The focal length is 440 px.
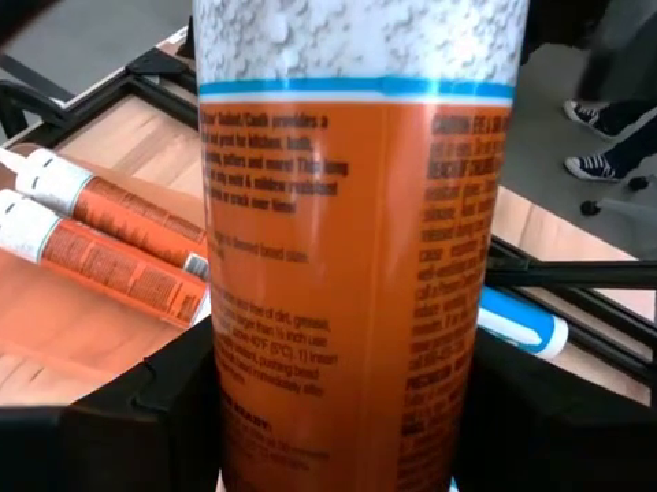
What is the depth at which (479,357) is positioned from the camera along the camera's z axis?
0.257 ft

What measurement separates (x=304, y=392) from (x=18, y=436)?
0.040 metres

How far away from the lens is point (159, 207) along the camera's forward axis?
41.2 centimetres

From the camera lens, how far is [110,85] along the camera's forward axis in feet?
1.838

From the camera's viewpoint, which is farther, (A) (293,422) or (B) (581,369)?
(B) (581,369)

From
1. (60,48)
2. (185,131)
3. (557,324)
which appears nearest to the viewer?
(557,324)

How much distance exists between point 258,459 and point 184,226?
36.6 centimetres

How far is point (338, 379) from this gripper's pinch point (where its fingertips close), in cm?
4.5

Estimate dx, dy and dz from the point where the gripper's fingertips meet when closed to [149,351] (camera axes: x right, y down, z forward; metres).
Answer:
(-0.169, 0.080, 0.293)

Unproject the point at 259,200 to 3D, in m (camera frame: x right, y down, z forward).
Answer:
(-0.010, -0.006, 0.061)

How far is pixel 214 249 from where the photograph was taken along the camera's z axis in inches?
2.80

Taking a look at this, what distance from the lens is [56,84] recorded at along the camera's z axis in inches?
67.58

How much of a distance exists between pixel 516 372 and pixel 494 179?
0.030 metres

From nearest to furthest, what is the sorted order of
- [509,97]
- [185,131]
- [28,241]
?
[509,97] < [28,241] < [185,131]

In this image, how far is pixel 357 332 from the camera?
63 millimetres

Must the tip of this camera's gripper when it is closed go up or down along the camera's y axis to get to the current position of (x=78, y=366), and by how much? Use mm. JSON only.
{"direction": "down", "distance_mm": 89}

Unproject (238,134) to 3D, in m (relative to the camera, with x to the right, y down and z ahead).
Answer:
(-0.012, -0.015, 0.061)

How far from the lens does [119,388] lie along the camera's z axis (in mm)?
63

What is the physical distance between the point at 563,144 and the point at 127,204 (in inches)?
70.71

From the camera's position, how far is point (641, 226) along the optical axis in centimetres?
157.8

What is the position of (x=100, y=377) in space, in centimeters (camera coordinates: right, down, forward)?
(-20.5, 11.9, 37.9)

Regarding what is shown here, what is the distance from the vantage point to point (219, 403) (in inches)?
3.22

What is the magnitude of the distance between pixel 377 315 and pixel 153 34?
2370 mm

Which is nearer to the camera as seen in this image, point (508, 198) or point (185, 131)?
point (185, 131)

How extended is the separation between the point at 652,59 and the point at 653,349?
52.1 centimetres

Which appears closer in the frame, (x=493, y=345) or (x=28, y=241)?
(x=493, y=345)

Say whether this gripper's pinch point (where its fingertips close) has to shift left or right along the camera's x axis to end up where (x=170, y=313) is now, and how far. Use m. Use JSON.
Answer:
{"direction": "left", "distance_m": 0.137}
